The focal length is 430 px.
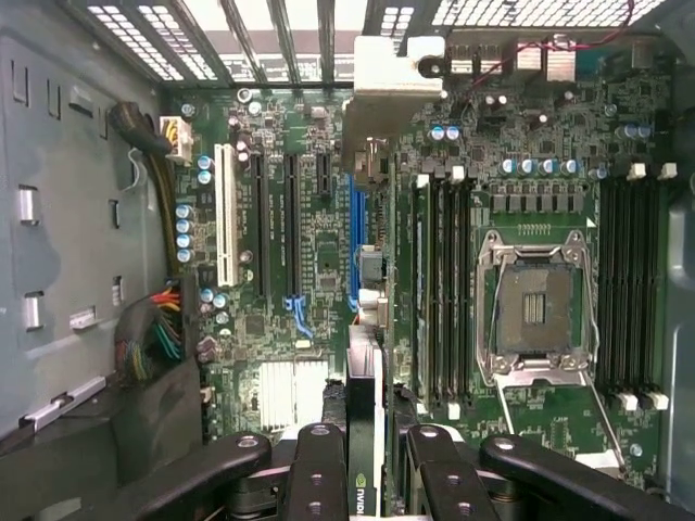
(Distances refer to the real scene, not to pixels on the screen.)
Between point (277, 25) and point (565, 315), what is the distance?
0.795 ft

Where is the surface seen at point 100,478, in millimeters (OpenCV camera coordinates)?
(-91, 79, 156)

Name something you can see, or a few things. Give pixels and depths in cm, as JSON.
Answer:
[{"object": "gpu", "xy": [366, 375], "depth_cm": 13.5}, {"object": "empty CPU socket", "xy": [540, 303], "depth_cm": 27.9}]

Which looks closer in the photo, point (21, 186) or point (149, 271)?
point (21, 186)

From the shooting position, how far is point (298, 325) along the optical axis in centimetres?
26.0

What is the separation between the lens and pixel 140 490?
80 mm

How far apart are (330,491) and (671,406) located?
30.3 cm

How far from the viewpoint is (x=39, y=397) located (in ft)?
0.51

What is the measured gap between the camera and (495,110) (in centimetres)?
27.1

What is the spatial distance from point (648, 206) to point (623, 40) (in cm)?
10.3

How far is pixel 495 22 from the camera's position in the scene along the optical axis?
22.9 cm

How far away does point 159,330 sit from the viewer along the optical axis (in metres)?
0.23

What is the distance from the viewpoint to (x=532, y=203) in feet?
0.89

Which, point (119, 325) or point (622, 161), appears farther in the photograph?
point (622, 161)

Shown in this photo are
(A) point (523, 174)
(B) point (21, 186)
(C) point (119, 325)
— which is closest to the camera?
(B) point (21, 186)

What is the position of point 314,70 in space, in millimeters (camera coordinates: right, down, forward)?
(-19, -113, 245)

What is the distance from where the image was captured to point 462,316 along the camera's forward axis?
277mm

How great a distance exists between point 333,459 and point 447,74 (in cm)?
24.1
